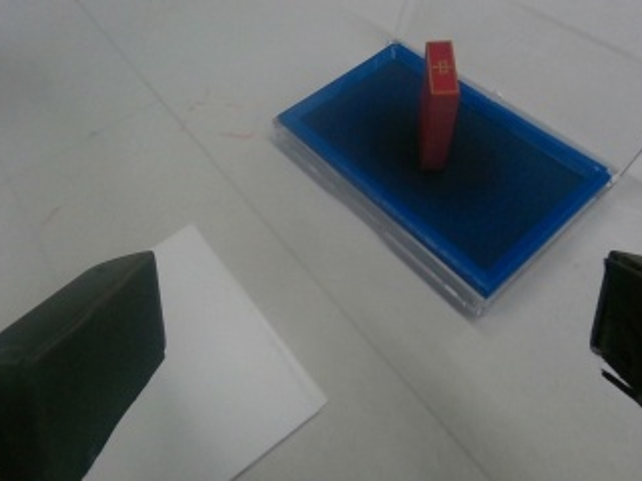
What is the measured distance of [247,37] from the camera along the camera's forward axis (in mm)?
283

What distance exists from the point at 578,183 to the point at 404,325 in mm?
97

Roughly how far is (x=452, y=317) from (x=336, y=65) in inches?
6.59

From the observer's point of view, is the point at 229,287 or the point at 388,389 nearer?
the point at 388,389

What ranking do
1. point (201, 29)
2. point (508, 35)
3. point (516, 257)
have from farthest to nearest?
point (201, 29)
point (508, 35)
point (516, 257)

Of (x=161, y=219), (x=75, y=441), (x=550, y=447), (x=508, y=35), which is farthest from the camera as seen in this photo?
(x=508, y=35)

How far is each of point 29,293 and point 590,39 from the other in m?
0.328

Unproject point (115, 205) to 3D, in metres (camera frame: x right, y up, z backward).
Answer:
(-0.103, 0.018, -0.223)

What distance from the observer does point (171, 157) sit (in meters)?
0.236

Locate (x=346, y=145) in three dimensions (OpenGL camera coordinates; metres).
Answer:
(0.012, 0.045, -0.205)

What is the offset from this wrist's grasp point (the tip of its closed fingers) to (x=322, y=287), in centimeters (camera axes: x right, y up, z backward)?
(-1.2, -1.4, -7.4)

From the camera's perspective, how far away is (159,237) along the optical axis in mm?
210

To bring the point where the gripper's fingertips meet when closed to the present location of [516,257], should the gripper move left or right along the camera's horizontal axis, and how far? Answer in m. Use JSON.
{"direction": "right", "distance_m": 0.063}

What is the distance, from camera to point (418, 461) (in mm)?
148

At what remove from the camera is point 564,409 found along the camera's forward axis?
0.151 meters

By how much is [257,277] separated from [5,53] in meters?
0.259

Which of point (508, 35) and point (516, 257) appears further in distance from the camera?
point (508, 35)

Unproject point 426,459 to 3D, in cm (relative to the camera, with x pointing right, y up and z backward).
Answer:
(3.6, -7.5, -14.8)

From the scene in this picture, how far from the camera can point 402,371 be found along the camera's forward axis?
164 mm

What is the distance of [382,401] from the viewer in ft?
0.523

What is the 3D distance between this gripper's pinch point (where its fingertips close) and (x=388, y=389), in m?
0.071

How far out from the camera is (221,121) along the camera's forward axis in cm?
24.5

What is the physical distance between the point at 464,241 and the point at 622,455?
90 mm

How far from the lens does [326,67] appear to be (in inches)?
10.24

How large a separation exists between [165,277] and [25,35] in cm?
23.9

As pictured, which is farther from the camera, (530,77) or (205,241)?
(530,77)

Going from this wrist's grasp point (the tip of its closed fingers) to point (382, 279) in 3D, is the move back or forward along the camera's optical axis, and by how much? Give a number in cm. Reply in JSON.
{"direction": "forward", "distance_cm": 7.3}
